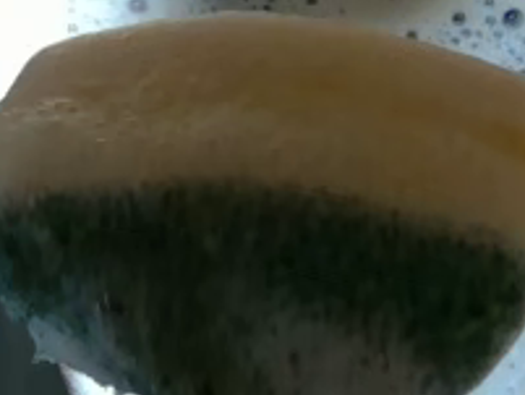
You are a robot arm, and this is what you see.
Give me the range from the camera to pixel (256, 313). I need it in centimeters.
7.4 cm

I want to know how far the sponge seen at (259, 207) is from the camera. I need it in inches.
2.8 in

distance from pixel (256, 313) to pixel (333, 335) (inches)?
0.3 in

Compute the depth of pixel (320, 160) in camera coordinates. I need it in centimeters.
7.3 cm

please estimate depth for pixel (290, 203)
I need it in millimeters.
72 mm

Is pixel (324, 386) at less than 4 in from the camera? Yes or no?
Yes

